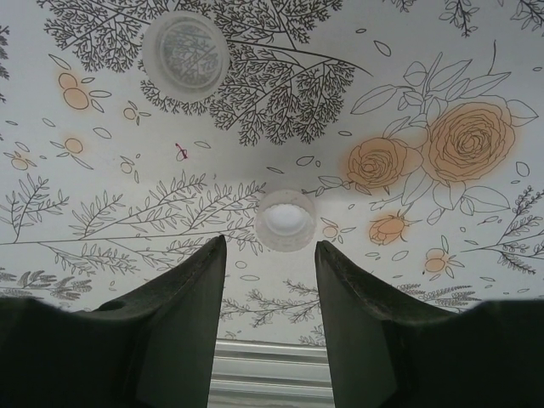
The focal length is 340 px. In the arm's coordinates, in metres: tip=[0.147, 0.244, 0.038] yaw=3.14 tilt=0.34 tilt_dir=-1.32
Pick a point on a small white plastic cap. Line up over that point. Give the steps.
Small white plastic cap: pixel (185, 50)
Spot straight below the gripper: (275, 211)
Offset right in the picture ≈ -0.038 m
Offset up in the picture ≈ 0.077 m
Picture right, in the arm's axes = (cos(yaw), sin(yaw)) = (cos(3.14), sin(3.14)) = (-1.000, 0.002)
Picture up, in the arm's axes = (-sin(yaw), cos(yaw)) = (-0.002, -1.000)
Move = offset right × picture right + offset up × picture up = -0.038 × (-1.000, 0.002) + 0.077 × (-0.002, -1.000) = (0.038, -0.077) m
New position = tip + move = (0.147, 0.244) + (0.038, -0.077) = (0.185, 0.167) m
Distance to move = √(0.038² + (-0.077)²) = 0.086 m
Lined up to begin with (within 0.02 m)? 0.086 ≥ 0.02, so no
